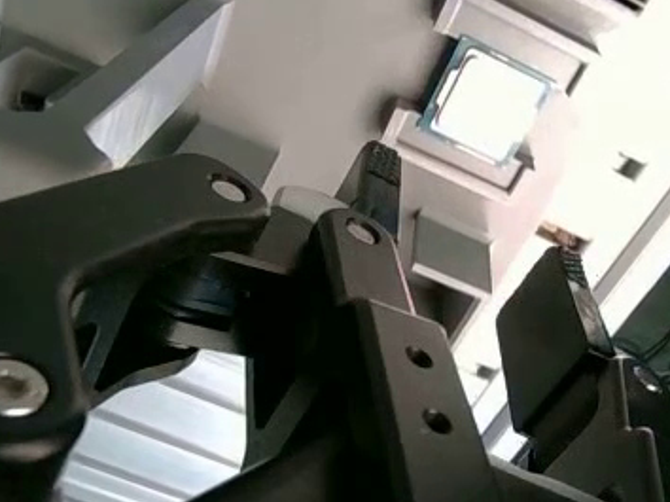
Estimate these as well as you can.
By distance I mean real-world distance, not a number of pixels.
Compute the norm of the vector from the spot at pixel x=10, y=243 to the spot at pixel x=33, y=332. 15 mm
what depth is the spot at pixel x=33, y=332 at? 74 mm
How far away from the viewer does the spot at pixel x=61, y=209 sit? 94 mm
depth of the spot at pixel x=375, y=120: 295 mm
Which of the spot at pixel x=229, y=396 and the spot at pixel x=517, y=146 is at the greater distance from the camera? The spot at pixel x=229, y=396
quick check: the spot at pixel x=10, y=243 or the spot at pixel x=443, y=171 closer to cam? The spot at pixel x=10, y=243
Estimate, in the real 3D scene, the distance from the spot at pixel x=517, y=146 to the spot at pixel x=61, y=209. 215 mm
